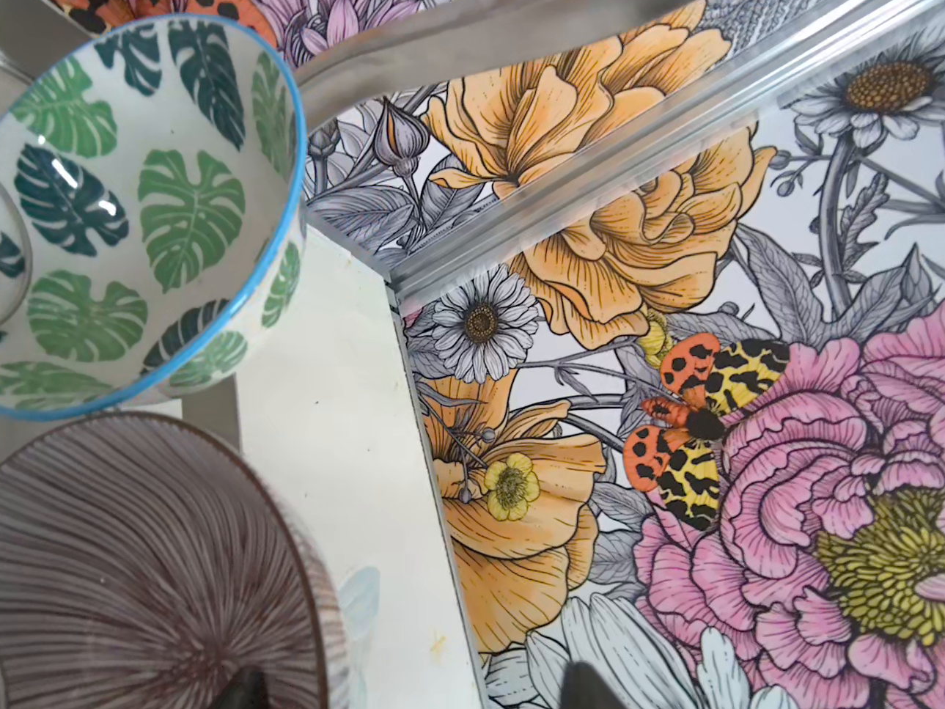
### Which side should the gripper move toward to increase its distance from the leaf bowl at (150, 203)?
right

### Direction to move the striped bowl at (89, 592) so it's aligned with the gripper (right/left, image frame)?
right

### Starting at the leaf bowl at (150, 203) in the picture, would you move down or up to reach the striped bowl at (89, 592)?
down

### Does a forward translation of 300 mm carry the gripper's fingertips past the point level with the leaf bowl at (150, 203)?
yes

